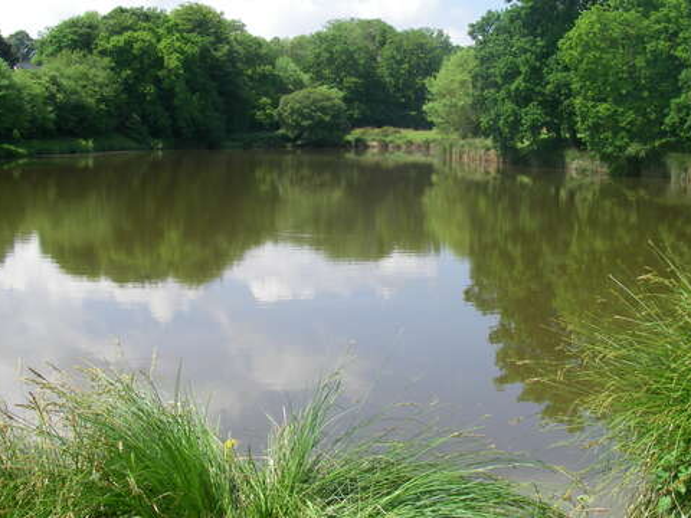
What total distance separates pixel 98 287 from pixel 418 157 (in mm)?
43427

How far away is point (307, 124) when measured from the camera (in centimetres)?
6389

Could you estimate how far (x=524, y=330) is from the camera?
363 inches

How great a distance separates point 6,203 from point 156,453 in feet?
64.2

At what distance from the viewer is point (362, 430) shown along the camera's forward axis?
5.48 m

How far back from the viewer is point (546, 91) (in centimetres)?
3628

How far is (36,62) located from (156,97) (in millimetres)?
8872

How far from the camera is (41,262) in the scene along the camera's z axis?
43.1 ft

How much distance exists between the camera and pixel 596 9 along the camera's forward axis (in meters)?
32.5

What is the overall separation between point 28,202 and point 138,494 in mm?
20086

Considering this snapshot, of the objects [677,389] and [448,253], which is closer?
[677,389]

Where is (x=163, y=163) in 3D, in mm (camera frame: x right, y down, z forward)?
(-8512, -4481, 41324)

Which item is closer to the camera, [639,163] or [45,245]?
[45,245]

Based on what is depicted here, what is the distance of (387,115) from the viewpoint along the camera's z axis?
253 ft

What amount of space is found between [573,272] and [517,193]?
1411 cm

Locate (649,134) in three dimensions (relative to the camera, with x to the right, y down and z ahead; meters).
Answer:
(11.13, -4.55, 31.55)

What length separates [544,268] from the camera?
43.6 ft

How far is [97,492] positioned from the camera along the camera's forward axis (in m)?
2.92

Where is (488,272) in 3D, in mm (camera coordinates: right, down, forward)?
(2151, 205, 13055)

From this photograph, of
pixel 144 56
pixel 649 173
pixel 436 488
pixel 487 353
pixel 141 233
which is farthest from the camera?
pixel 144 56

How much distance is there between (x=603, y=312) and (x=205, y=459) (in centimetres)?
727

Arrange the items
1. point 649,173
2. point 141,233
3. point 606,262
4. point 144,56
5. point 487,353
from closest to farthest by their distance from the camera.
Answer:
1. point 487,353
2. point 606,262
3. point 141,233
4. point 649,173
5. point 144,56

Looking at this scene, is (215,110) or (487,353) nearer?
(487,353)
